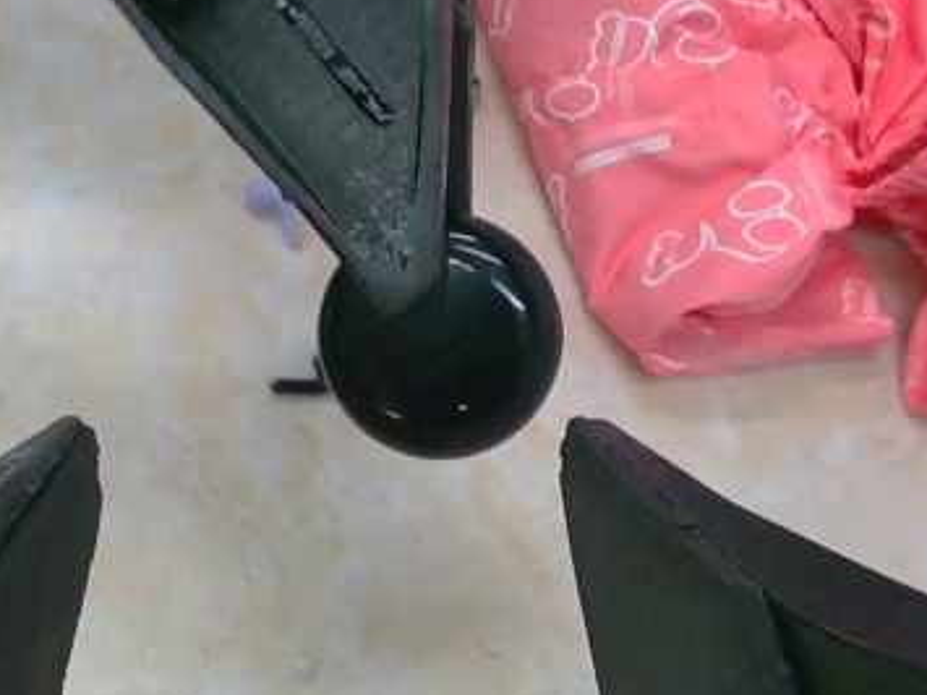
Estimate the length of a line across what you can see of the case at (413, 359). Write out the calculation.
Real size ≈ 4.7 cm
Opposite edges: (337, 396), (554, 292)
Size in the image = √((554 - 337)² + (396 - 292)²) = 241 px
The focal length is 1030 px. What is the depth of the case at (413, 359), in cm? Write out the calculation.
Distance = focal length · real size / size in the image = 1030 · 4.7 / 241 = 20.1 cm
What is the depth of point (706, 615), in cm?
8.9
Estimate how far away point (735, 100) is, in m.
0.427
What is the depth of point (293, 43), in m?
0.192
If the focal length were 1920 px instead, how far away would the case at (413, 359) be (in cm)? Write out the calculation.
Distance = focal length · real size / size in the image = 1920 · 4.7 / 241 = 37.4 cm
